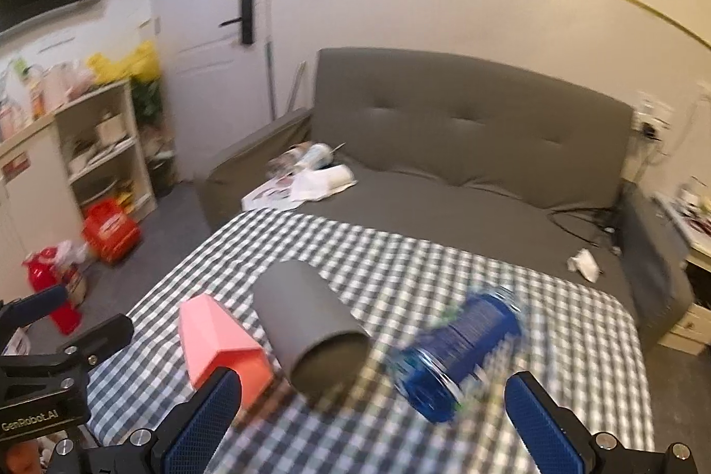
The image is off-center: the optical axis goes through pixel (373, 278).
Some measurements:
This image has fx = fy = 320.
Give three numbers, x, y, z, in inches: the position of the blue bottle relative to the camera, with axes x right, y down, z forward.
=> (1.8, 2.2, 7.6)
Give the 3D coordinates of the grey round cup relative to the camera origin, in inches, with the axis convention x right, y down, z forward.
=> (-1.9, 2.6, 9.2)
